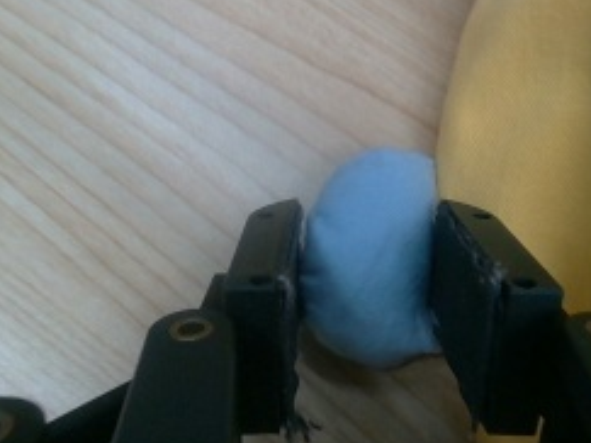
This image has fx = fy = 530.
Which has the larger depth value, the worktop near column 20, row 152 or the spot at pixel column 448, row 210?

The worktop near column 20, row 152.

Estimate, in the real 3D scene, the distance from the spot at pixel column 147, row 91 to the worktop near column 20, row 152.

3.1 centimetres.

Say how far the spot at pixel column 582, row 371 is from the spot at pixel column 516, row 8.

8.7 centimetres.

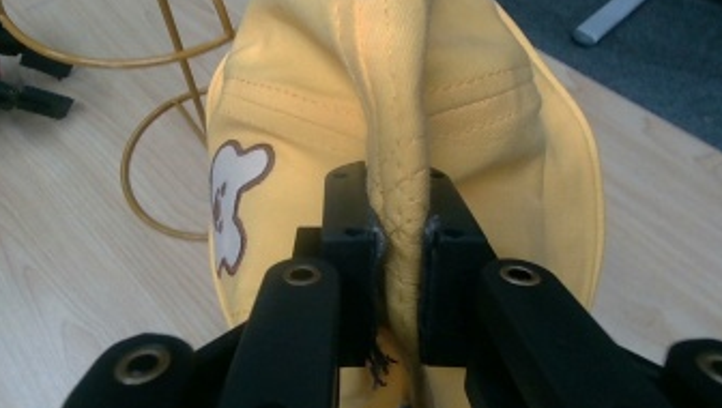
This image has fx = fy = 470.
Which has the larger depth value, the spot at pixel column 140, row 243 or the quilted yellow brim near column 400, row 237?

The spot at pixel column 140, row 243.

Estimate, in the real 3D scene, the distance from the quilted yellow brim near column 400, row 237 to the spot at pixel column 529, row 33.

149.7 centimetres.

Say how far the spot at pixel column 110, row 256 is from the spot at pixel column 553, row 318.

35.7 centimetres.

